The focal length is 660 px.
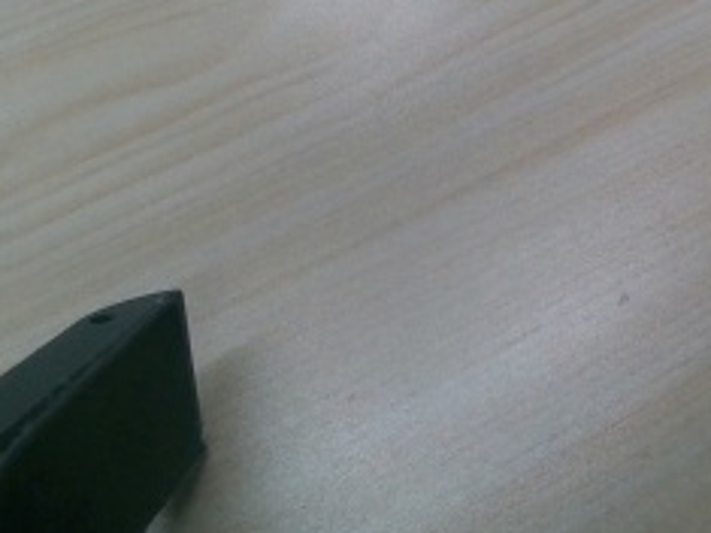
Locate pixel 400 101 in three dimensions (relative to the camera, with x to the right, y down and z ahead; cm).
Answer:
(0.9, -3.3, 13.1)

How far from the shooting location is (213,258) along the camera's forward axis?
0.397ft

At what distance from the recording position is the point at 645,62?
0.129 meters

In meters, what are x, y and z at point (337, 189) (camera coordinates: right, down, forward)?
(-0.003, -0.014, 0.124)

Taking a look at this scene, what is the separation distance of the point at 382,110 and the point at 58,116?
6.4 centimetres

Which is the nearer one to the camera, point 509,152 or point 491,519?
point 491,519

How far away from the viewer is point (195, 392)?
9.0 centimetres

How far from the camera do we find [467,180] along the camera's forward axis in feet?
0.400

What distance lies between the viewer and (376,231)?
0.120 m

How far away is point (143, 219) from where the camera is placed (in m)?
0.126

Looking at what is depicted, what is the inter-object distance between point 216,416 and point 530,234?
62mm

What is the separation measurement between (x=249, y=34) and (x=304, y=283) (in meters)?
0.059

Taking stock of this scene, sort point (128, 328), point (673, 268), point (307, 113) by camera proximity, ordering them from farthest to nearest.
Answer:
point (307, 113) → point (673, 268) → point (128, 328)

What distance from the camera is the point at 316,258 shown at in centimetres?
11.9

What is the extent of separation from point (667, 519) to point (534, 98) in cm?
8.1

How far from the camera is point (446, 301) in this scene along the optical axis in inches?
4.42

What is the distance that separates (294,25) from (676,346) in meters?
0.100

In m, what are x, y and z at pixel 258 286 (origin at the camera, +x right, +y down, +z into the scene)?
(-0.016, 0.003, 0.118)

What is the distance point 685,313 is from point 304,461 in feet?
0.224

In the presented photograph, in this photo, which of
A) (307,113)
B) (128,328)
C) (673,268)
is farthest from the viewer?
(307,113)

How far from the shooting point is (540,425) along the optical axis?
0.102 m

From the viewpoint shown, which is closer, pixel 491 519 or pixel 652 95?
pixel 491 519

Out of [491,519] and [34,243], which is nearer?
[491,519]
